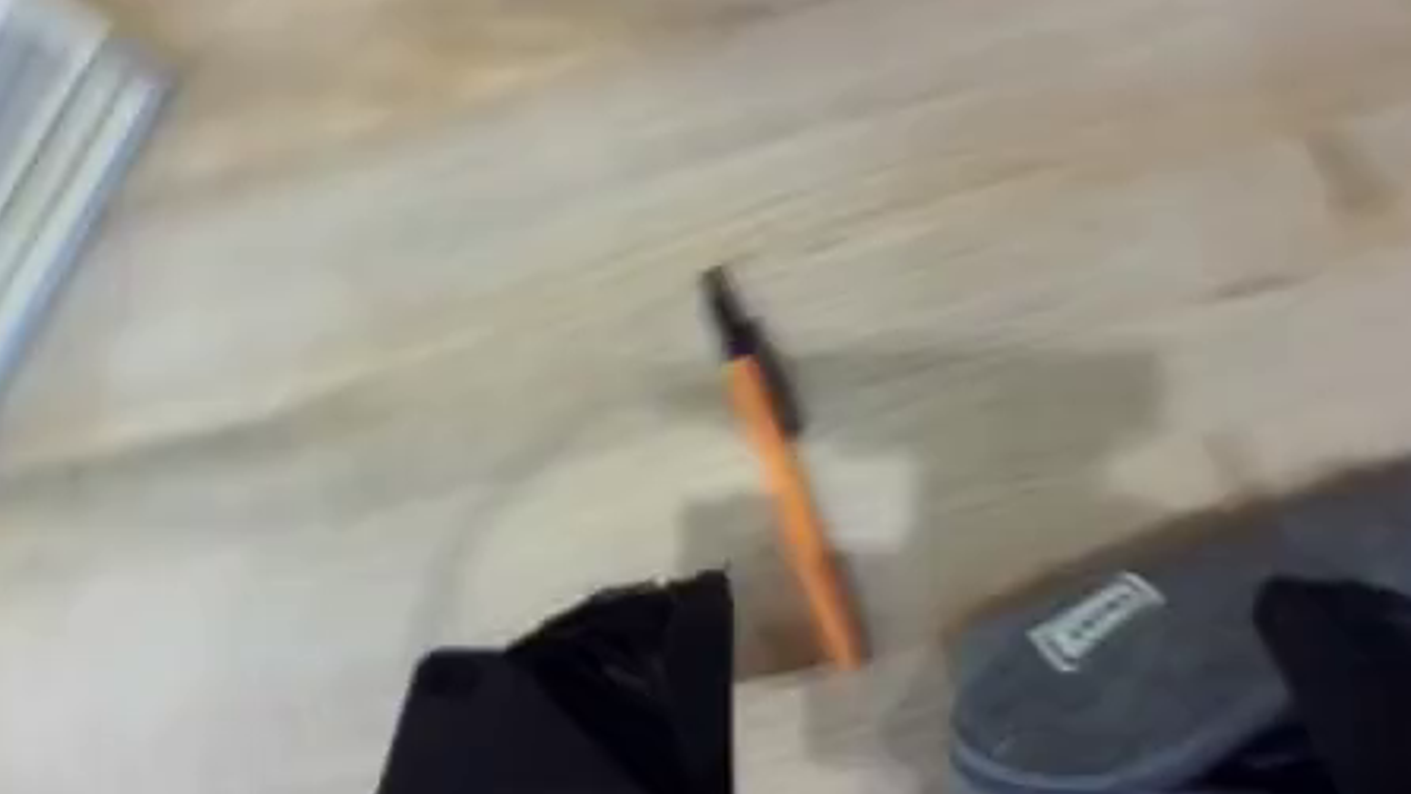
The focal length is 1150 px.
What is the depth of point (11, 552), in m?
0.425
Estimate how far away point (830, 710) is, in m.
0.403
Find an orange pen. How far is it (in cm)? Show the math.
Pixel: (786, 482)
Opposite edges: (717, 266), (852, 668)
Size in the image = √((852 - 717)² + (668 - 266)²) = 424 px
Actual size ≈ 14.8 cm
Depth = focal length × actual size / size in the image = 1150 × 14.8 / 424 = 40.1 cm
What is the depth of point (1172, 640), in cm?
32.6
